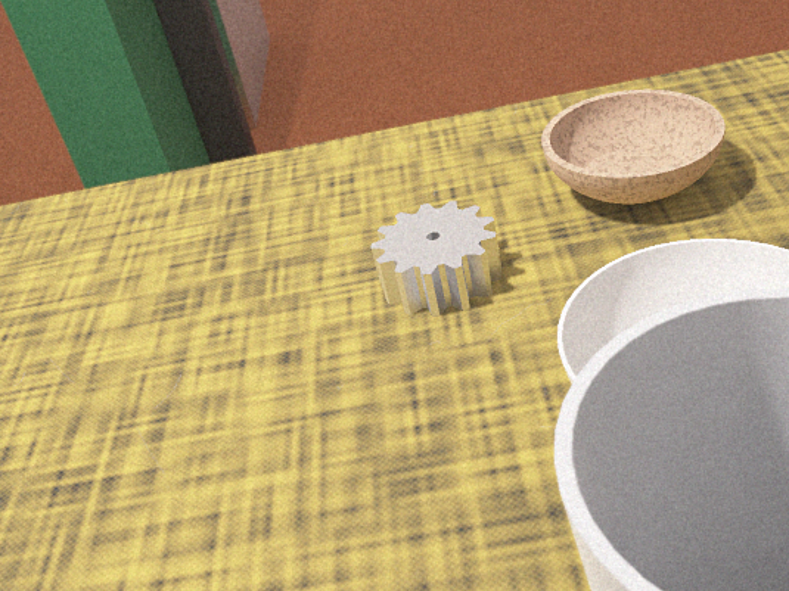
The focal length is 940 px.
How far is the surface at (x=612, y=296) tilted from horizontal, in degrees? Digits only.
69

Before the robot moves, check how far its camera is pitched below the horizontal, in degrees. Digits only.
36

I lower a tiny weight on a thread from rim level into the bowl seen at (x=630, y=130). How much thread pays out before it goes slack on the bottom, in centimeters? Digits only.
2.2

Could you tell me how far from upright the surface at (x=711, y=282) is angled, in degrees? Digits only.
25

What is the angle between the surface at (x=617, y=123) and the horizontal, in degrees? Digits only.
55

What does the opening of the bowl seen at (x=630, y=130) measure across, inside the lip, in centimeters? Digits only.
7.3

